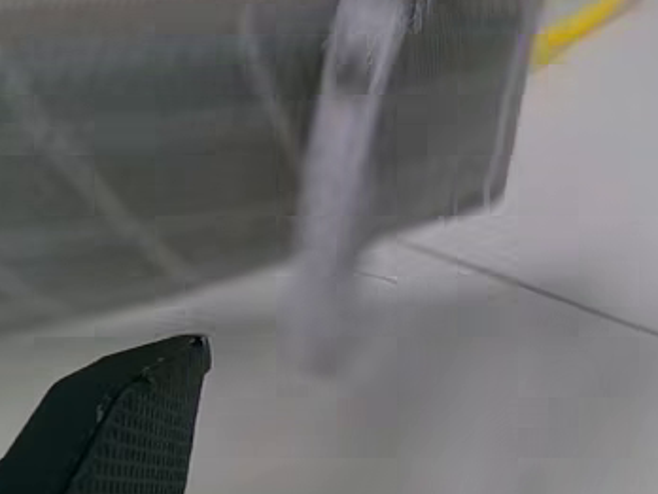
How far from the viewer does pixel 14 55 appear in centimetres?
12.7

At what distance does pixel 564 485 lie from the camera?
0.19 m

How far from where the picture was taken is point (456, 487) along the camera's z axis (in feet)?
0.62

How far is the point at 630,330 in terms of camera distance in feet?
0.76

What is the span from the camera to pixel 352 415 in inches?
8.16

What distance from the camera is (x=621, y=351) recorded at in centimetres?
22.4

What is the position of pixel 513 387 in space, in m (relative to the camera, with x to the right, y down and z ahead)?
(0.055, 0.041, 0.216)

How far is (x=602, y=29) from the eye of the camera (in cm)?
40.2

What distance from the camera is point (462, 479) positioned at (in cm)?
19.2

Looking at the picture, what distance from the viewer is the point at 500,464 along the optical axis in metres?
0.19

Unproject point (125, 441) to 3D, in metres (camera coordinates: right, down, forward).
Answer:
(-0.020, 0.019, 0.073)
